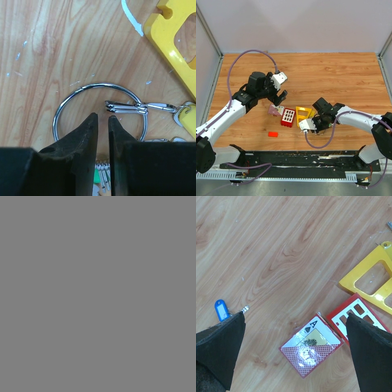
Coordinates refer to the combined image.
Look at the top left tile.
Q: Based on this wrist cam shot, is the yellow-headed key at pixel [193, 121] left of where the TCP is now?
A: No
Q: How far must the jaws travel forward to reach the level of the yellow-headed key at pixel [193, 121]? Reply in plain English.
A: Approximately 0.009 m.
